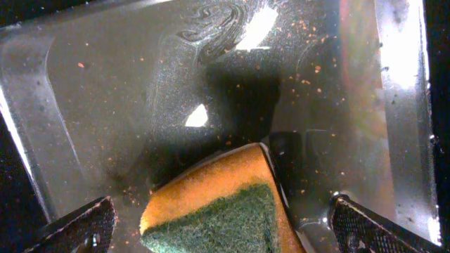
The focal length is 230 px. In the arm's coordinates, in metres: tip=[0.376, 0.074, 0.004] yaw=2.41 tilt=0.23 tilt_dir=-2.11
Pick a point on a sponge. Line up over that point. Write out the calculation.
Sponge: pixel (214, 213)
Spot straight below the gripper: (222, 209)
Gap right in the picture ~ -0.002 m
Gap up in the picture ~ 0.008 m
Picture right, in the arm's axes = (cos(yaw), sin(yaw)) = (cos(2.41), sin(2.41)) = (-0.744, 0.668)
Picture up, in the arm's axes = (-sin(yaw), cos(yaw)) = (-0.668, -0.744)
Move = gap right * picture right + gap up * picture up = -0.002 * (-0.744, 0.668) + 0.008 * (-0.668, -0.744) = (-0.004, -0.007) m
Target = tip + move = (0.376, 0.074) + (-0.004, -0.007) = (0.372, 0.067) m
Length of the move = sqrt((-0.004)**2 + (-0.007)**2) = 0.008 m
Lined up already (within 0.02 m)? 0.008 < 0.02, so yes
